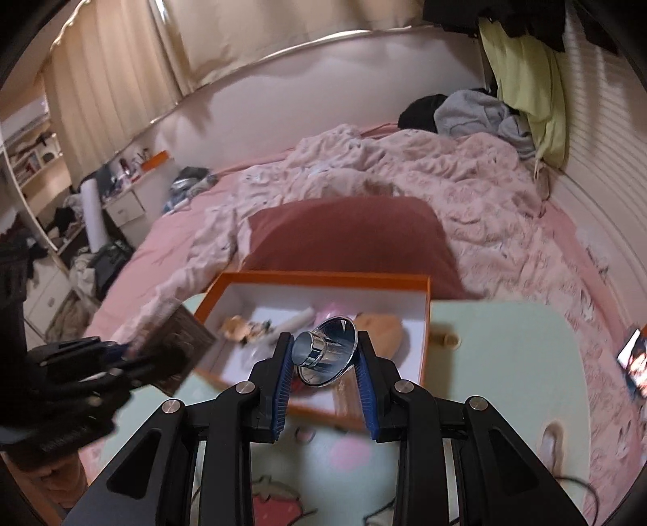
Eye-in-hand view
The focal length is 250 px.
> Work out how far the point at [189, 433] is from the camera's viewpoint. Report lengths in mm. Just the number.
61
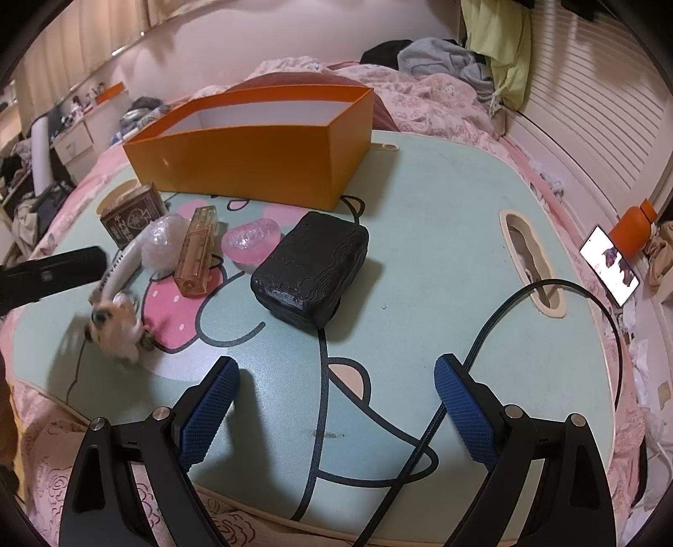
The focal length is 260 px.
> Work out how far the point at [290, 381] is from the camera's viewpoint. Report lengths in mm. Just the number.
114
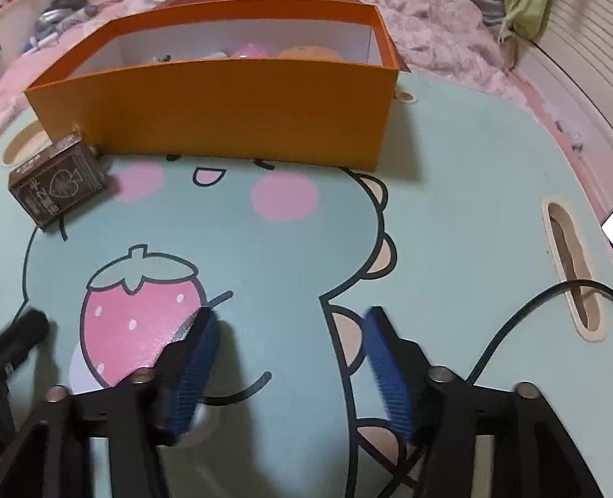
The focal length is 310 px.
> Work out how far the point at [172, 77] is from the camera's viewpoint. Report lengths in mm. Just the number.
126
